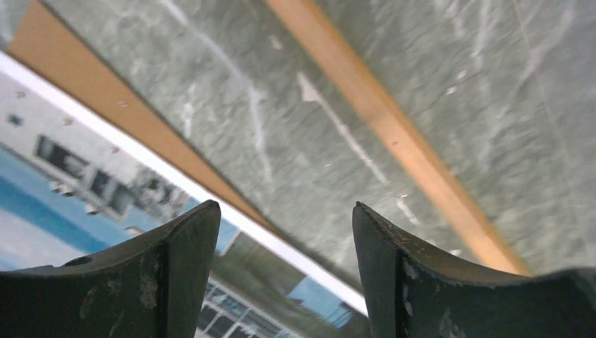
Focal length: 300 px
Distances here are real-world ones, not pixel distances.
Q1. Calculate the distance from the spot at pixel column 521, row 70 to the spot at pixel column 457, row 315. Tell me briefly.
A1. About 7.5 inches apart.

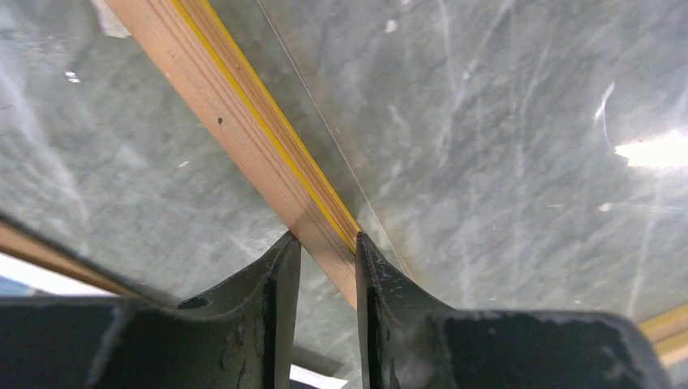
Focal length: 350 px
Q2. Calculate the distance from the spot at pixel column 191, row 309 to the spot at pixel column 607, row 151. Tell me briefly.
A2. About 7.3 inches apart.

